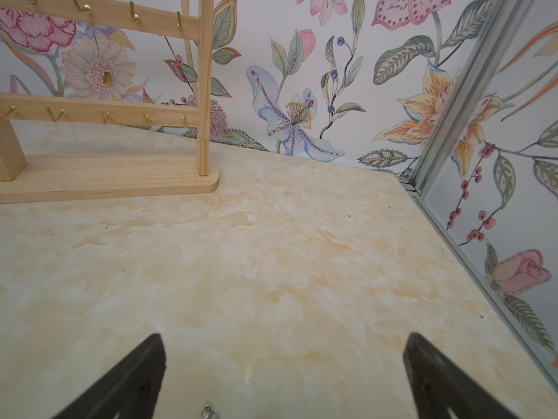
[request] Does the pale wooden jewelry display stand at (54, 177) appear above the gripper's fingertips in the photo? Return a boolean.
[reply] true
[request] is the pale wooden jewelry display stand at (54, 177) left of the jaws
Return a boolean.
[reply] true
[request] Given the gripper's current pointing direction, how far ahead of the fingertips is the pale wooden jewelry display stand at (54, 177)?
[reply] 204 mm
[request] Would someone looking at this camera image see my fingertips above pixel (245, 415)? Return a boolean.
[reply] true
